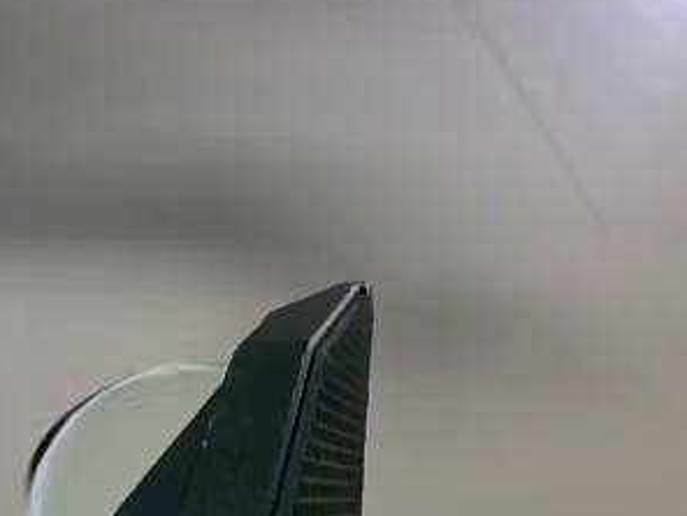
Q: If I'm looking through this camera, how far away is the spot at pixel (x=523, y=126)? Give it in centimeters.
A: 62.2
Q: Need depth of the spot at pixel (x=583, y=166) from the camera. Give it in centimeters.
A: 59.8
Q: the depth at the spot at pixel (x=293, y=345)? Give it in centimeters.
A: 8.4
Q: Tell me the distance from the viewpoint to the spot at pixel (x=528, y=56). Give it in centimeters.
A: 69.8
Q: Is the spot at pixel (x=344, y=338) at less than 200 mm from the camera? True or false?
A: true
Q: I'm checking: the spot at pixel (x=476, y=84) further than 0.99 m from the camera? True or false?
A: false
